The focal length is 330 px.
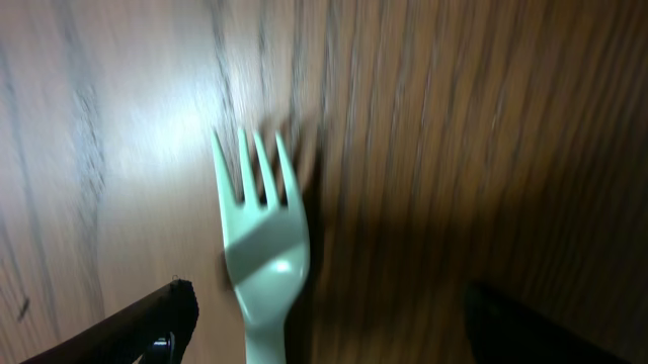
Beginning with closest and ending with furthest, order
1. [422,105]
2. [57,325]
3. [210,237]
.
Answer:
[422,105] < [210,237] < [57,325]

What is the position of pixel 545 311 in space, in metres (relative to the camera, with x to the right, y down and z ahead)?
(0.063, 0.038, 0.094)

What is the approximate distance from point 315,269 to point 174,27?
0.076 m

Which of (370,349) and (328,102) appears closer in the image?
(328,102)

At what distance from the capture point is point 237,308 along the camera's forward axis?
109mm

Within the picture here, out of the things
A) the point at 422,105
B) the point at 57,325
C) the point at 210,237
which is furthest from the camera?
the point at 57,325

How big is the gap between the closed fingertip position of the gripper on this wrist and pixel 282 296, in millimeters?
13

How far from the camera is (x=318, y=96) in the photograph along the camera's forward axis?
0.271ft

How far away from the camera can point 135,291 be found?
11.3 cm

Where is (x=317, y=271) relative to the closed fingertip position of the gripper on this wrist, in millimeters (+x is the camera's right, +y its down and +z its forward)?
(-2, -7, 5)

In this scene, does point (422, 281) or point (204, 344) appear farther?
point (204, 344)

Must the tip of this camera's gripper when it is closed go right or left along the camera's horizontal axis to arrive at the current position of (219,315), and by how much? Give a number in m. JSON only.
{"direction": "left", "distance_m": 0.036}

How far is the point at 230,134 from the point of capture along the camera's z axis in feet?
0.291

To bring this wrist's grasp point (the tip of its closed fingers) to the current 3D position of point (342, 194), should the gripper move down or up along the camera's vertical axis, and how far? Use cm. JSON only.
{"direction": "up", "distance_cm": 3.0}

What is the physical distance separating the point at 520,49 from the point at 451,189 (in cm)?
3.6

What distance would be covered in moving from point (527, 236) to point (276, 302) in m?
0.073

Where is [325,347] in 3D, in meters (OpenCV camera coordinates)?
(0.000, 0.055, 0.110)

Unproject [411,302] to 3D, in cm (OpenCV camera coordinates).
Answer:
(2.6, 3.6, 9.9)

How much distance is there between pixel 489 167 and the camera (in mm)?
83

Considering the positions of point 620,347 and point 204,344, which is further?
point 204,344

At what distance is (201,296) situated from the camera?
11.0 centimetres

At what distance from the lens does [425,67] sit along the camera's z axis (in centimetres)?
7.7

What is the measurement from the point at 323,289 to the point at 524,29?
86 mm

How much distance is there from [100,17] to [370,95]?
0.235 feet

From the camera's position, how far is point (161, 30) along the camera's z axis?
82mm

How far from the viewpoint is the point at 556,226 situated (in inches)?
3.36
